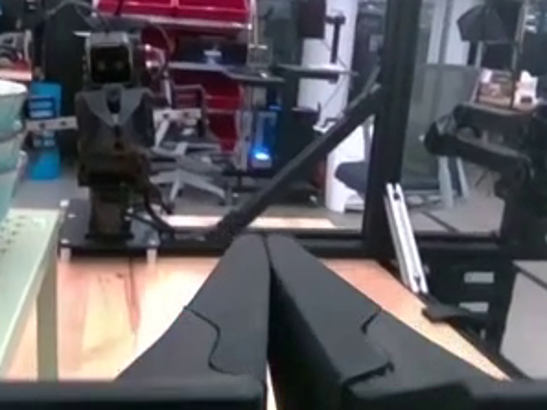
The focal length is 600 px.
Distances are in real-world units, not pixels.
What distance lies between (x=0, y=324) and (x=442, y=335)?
1.639ft

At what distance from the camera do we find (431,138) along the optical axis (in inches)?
45.49

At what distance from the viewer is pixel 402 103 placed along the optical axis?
797 mm

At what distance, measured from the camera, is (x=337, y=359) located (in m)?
0.067

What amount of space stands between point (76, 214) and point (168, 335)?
0.775m

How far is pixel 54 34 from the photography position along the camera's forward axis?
14.567 ft

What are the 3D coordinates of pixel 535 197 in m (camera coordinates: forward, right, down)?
(0.907, 0.376, -0.013)

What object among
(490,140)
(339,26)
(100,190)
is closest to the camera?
(100,190)

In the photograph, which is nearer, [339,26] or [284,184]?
[284,184]

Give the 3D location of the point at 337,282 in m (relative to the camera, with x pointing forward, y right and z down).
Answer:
(0.086, 0.009, 0.011)

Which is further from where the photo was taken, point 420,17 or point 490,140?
point 490,140

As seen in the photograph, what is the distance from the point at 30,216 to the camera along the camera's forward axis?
1.266ft

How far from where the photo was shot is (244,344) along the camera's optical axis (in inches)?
2.66

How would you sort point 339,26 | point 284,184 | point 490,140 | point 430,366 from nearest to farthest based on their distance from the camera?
point 430,366
point 284,184
point 490,140
point 339,26

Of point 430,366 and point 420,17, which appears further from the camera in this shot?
point 420,17

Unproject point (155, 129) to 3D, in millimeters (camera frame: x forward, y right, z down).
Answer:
(625, -127, -81)

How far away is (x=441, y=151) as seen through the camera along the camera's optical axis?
114.0cm

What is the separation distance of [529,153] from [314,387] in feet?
2.931

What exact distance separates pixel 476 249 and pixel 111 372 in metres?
0.583

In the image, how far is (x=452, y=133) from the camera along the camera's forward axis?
110.5 centimetres

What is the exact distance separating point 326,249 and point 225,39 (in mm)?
4021

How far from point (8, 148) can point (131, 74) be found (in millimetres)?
339

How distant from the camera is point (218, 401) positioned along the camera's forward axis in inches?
1.42
